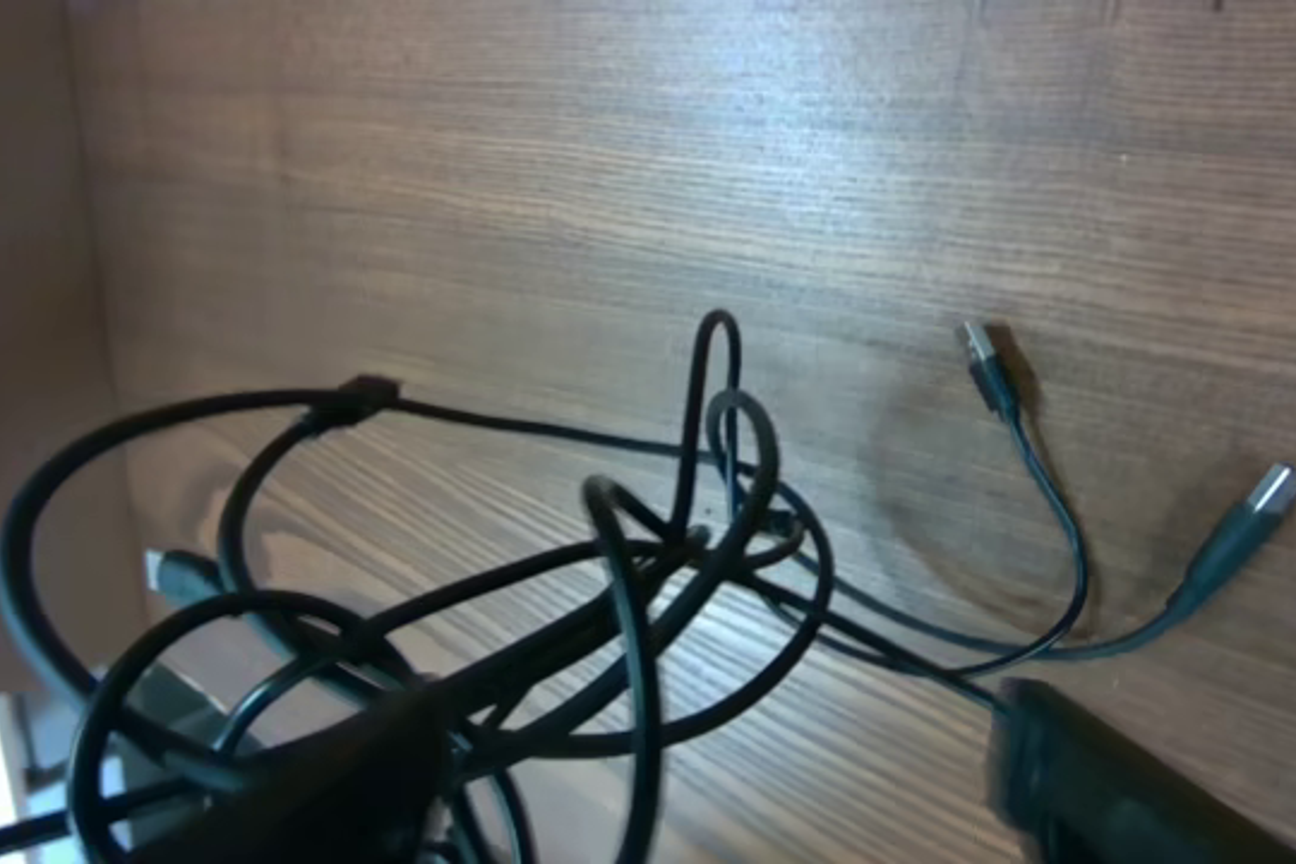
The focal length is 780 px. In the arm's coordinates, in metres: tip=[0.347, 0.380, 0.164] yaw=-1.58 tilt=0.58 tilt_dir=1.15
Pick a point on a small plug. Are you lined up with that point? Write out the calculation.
Small plug: at (990, 373)
Going straight down, the gripper lands at: (1025, 447)
Error right in the picture ≈ -0.011 m
Error up in the picture ≈ 0.022 m
Picture right, in the arm's axes = (cos(yaw), sin(yaw)) = (cos(-1.58), sin(-1.58)) = (-0.009, -1.000)
Picture up, in the arm's axes = (-sin(yaw), cos(yaw)) = (1.000, -0.009)
Move = error right × picture right + error up × picture up = -0.011 × (-0.009, -1.000) + 0.022 × (1.000, -0.009) = (0.022, 0.011) m
Target = tip + move = (0.347, 0.380) + (0.022, 0.011) = (0.369, 0.391) m
Length of the move = √(0.022² + 0.011²) = 0.025 m
Lined up (within 0.02 m)? 0.025 ≥ 0.02, so no
